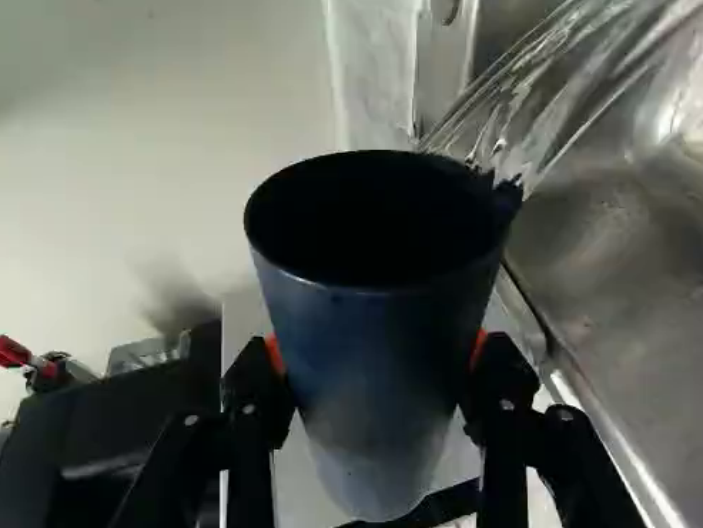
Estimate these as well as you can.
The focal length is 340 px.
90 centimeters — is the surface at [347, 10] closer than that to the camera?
Yes
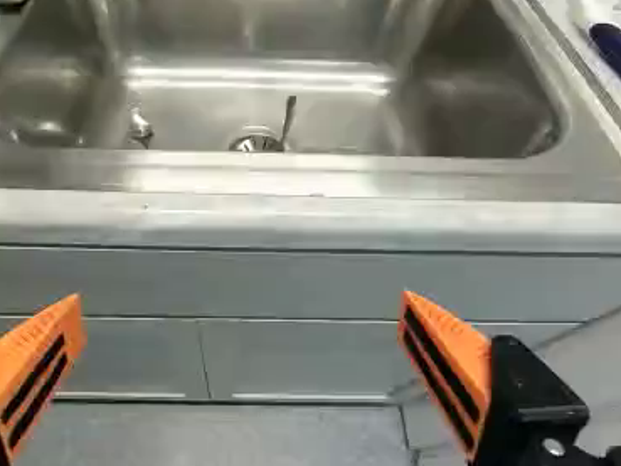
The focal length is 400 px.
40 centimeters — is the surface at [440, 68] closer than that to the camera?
No
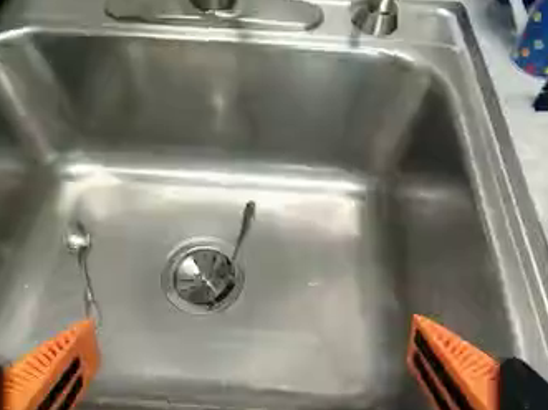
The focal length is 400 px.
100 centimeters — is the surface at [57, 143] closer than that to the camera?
Yes
